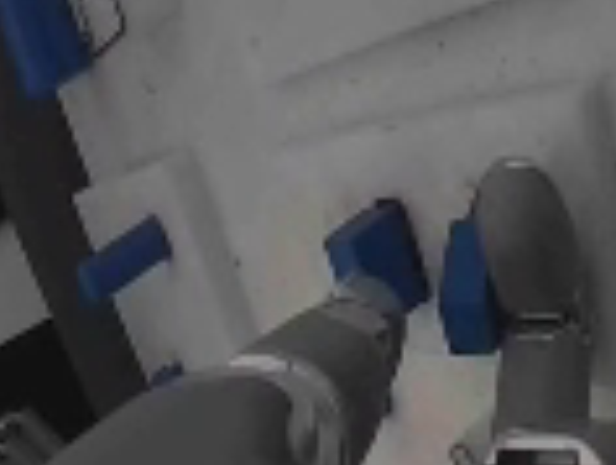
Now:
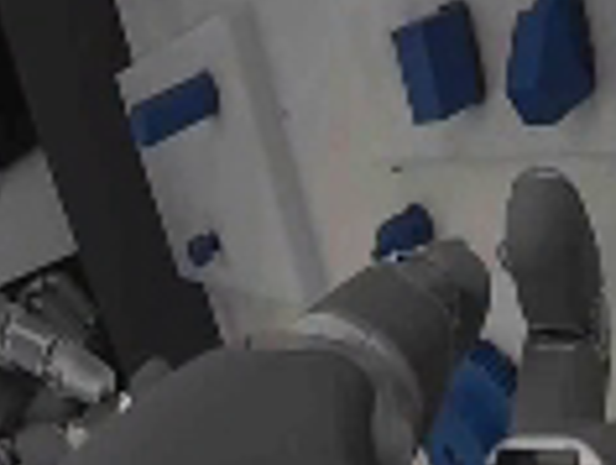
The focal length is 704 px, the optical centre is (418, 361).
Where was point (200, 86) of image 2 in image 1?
[151, 232]
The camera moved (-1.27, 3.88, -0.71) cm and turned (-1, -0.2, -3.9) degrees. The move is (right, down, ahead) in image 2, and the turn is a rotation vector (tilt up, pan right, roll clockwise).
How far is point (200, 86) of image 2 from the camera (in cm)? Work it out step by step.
In image 1: (151, 232)
Lens distortion: too large to triangulate
Depth by eye ≈ 27.0 cm
